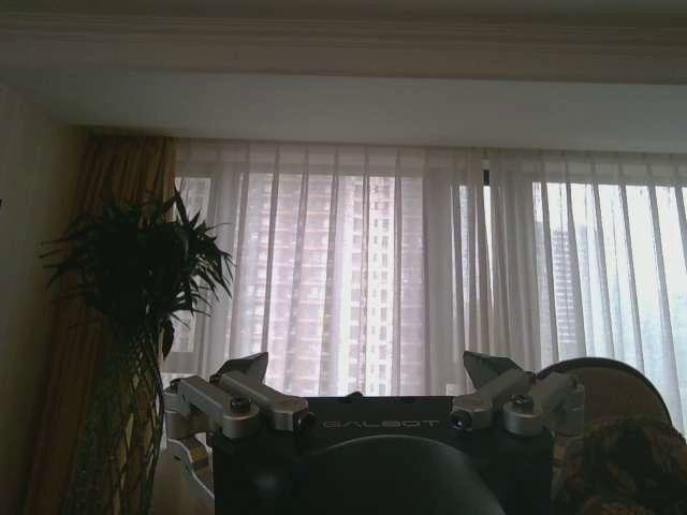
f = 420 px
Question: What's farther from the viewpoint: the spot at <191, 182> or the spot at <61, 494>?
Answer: the spot at <191, 182>

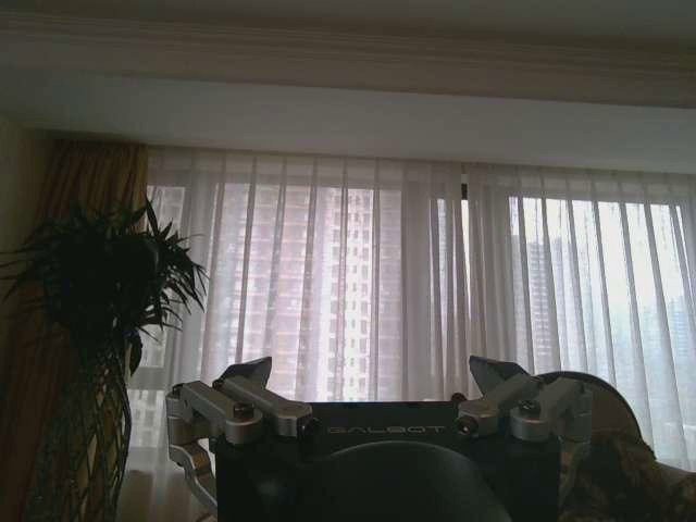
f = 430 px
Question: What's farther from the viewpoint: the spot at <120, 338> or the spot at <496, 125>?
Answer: the spot at <496, 125>

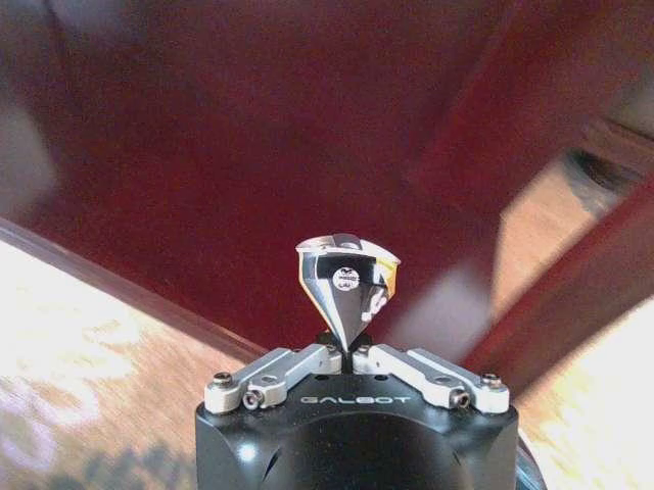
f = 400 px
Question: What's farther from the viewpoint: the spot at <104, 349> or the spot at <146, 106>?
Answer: the spot at <146, 106>

